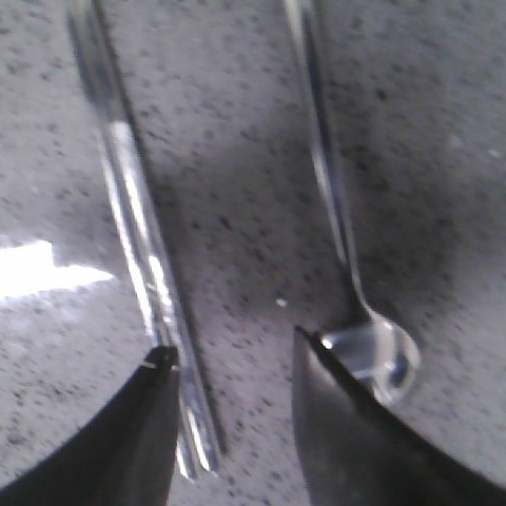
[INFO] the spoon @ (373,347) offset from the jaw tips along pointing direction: 1.8 in
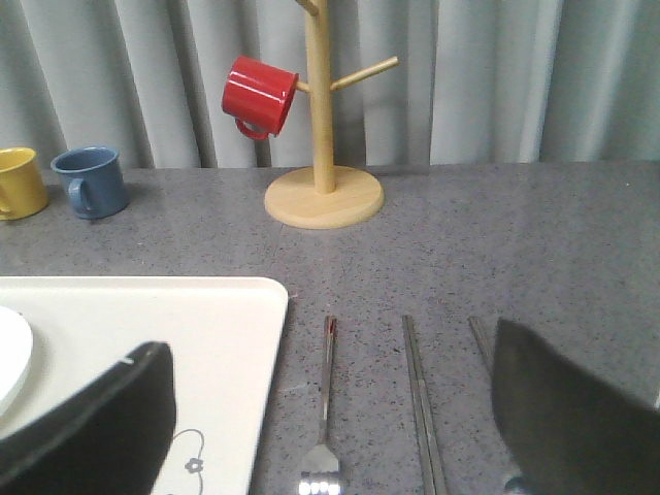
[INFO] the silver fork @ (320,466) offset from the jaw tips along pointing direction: 6.3 in
